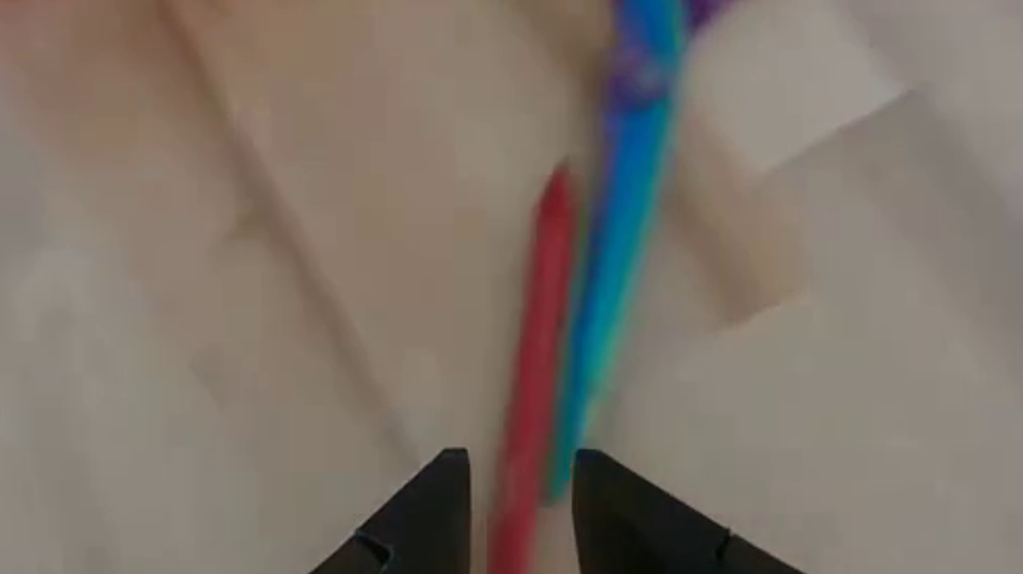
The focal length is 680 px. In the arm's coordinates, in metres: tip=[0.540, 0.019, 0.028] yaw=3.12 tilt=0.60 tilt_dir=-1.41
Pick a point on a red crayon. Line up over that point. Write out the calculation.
Red crayon: at (525, 373)
Spot straight below the gripper: (531, 482)
Error right in the picture: about -0.001 m
Error up in the picture: about 0.022 m
Picture right, in the arm's axes = (cos(yaw), sin(yaw)) = (cos(3.12), sin(3.12)) = (-1.000, 0.022)
Picture up, in the arm's axes = (-sin(yaw), cos(yaw)) = (-0.022, -1.000)
Move = error right * picture right + error up * picture up = -0.001 * (-1.000, 0.022) + 0.022 * (-0.022, -1.000) = (0.001, -0.022) m
Target = tip + move = (0.540, 0.019) + (0.001, -0.022) = (0.541, -0.003) m
Distance to move = sqrt(0.001^2 + (-0.022)^2) = 0.022 m
Lined up already (within 0.02 m)? 0.022 >= 0.02, so no
